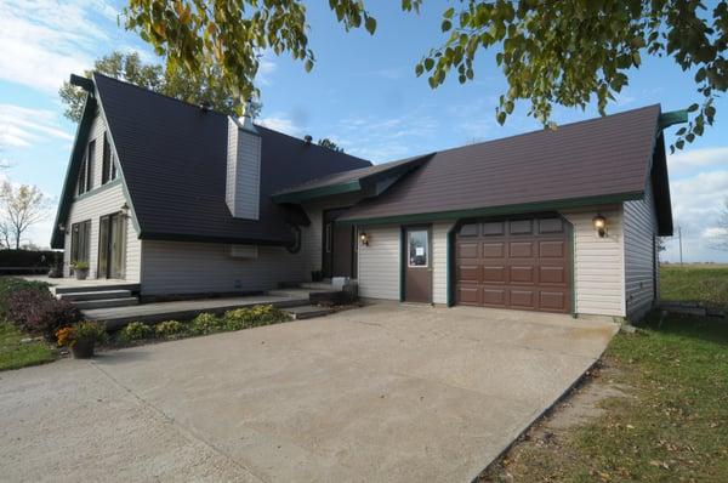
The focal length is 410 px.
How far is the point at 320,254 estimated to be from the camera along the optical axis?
14125 millimetres

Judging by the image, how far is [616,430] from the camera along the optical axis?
141 inches

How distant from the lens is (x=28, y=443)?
3.46 metres

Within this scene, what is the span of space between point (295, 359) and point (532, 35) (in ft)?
16.3

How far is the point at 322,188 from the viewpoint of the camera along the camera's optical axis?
506 inches

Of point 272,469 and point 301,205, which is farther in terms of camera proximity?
point 301,205

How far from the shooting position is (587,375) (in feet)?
17.3

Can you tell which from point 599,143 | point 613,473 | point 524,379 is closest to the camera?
point 613,473

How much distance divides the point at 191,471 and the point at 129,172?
1011 centimetres

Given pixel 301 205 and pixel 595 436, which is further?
pixel 301 205

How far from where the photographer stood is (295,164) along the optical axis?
640 inches

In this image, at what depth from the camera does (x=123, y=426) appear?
3.76 m

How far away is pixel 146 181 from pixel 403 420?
10.2m

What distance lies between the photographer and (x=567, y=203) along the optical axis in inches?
329

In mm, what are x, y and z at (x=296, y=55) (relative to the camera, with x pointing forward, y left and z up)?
(3400, 553, 1529)

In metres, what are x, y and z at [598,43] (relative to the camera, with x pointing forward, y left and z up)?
(3.07, -1.74, 1.47)

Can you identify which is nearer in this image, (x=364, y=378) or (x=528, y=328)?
(x=364, y=378)

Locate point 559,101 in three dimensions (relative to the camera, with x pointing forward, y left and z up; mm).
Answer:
(4441, -2101, 1503)

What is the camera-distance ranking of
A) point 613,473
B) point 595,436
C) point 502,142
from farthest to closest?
point 502,142, point 595,436, point 613,473

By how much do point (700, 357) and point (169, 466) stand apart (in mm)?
7049

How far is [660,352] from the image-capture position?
6.32 metres

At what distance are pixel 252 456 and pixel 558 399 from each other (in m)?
3.12

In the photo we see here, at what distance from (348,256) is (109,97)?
8.60m
